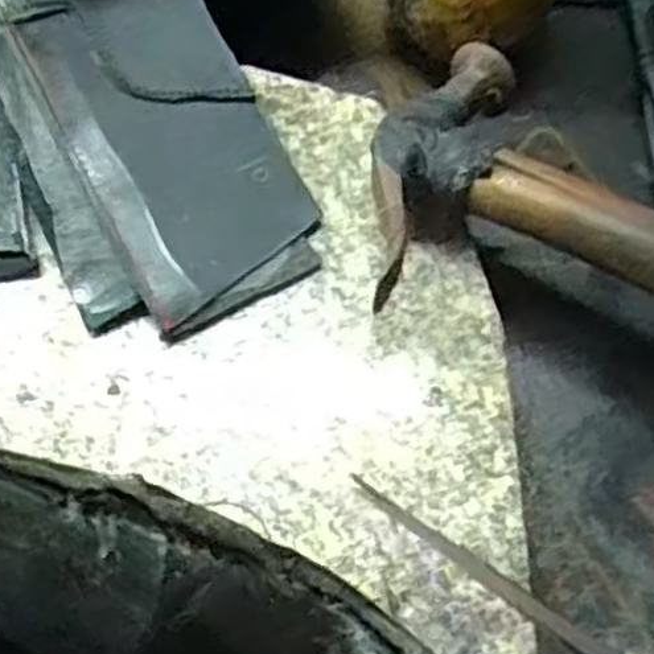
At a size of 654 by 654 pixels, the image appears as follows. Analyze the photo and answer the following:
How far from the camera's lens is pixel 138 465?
31.3 cm

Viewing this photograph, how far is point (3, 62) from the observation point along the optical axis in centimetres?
37.1

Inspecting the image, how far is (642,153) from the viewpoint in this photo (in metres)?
0.416

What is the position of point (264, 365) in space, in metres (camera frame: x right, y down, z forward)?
(-0.023, 0.015, 0.337)

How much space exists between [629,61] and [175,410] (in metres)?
0.262

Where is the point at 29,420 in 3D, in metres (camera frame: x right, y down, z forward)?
(-0.104, 0.033, 0.320)

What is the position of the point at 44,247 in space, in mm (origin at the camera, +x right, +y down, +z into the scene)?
(-106, -28, 355)

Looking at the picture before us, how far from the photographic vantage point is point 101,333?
13.39 inches

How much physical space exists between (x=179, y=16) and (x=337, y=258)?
11.9cm

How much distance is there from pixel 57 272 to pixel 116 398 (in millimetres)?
58

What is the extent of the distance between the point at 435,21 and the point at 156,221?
155 millimetres

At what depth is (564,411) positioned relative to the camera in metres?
0.352

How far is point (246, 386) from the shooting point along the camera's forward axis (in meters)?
0.332

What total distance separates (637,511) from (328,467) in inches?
4.52

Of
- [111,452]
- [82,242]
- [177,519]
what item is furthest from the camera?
[82,242]

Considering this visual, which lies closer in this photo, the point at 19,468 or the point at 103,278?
the point at 19,468

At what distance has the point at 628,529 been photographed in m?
0.329

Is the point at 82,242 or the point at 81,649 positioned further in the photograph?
the point at 82,242

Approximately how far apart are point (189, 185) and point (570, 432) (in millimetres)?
171

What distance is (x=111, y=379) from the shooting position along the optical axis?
33.0 cm

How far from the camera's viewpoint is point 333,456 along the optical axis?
12.56 inches

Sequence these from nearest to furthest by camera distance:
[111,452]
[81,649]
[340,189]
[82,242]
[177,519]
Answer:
1. [81,649]
2. [177,519]
3. [111,452]
4. [82,242]
5. [340,189]
